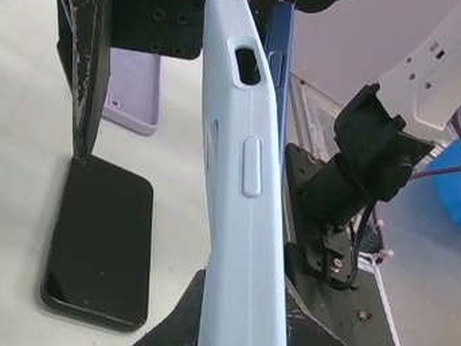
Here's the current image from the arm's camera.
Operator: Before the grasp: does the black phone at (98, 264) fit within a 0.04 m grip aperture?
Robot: No.
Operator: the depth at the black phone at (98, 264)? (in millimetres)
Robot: 359 mm.
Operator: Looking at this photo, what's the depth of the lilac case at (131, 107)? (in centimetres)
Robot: 50.4 cm.
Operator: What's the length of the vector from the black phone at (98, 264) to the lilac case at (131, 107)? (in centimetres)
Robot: 19.9 cm.
